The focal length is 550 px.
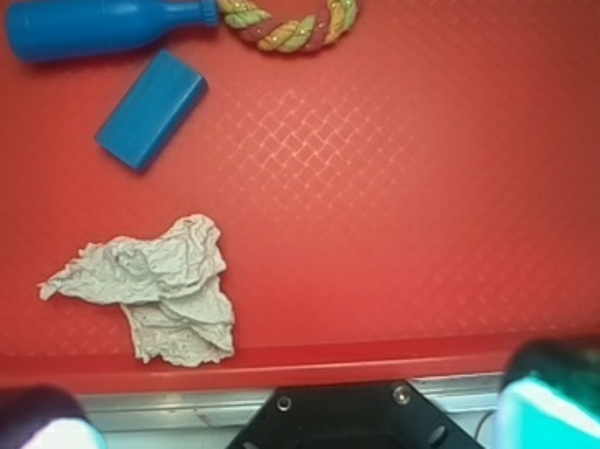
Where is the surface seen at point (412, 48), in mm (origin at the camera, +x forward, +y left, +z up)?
(281, -58, 91)

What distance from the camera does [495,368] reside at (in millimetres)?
257

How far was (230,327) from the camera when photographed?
0.852ft

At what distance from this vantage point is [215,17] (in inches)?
10.45

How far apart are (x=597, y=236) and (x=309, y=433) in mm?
176

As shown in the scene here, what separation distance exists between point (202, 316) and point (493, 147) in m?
0.168

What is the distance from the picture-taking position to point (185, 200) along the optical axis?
0.273 m

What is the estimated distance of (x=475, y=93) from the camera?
280 millimetres

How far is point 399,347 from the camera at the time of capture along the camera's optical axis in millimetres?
264

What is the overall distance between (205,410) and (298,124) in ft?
0.492

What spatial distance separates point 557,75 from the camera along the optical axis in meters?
0.282

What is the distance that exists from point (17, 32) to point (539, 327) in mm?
297

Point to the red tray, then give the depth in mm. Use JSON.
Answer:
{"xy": [498, 189], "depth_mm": 276}

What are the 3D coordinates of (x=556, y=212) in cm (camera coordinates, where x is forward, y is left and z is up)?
(27.5, -13.1, 0.6)

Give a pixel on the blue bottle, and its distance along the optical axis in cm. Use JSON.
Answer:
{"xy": [101, 20], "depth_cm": 26.1}

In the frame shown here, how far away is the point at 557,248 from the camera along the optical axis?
0.273m
